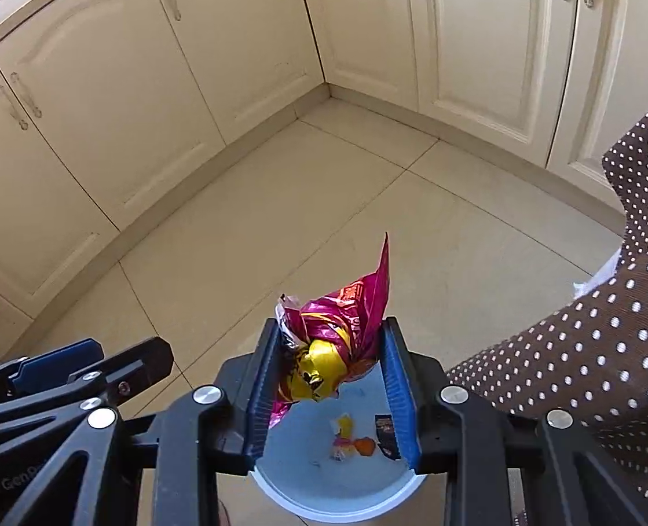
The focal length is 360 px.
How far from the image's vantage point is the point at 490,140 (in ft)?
2.708

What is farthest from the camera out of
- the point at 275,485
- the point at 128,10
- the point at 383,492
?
the point at 128,10

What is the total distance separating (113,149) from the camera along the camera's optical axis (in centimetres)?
79.5

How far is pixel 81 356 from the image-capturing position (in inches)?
6.02

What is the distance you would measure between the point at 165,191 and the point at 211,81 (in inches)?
13.85

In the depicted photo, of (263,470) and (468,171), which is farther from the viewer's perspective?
(468,171)

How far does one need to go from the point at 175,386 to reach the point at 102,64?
788 millimetres

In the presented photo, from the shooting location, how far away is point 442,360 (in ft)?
2.157

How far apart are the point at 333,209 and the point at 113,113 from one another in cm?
63.9

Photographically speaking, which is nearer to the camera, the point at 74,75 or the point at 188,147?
the point at 74,75

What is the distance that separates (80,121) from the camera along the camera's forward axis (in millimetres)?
684

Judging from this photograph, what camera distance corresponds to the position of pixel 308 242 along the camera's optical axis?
0.884 metres

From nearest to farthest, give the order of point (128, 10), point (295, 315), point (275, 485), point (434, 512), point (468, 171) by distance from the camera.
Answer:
1. point (295, 315)
2. point (275, 485)
3. point (434, 512)
4. point (128, 10)
5. point (468, 171)

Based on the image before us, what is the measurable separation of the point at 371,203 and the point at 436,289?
0.296m

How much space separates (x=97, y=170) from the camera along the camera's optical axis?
79.3cm

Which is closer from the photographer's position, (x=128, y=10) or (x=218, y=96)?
(x=128, y=10)

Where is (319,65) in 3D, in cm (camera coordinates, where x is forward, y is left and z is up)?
(110.7, 1.7, 68.5)

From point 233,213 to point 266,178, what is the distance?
15.2 cm

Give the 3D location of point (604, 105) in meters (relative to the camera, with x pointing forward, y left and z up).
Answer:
(0.498, -0.563, 0.304)

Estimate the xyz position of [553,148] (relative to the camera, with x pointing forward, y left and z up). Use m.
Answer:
(0.682, -0.539, 0.261)

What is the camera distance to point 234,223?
38.37 inches

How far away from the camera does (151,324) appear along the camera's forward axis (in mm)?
845

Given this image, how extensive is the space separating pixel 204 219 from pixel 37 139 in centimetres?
54.5
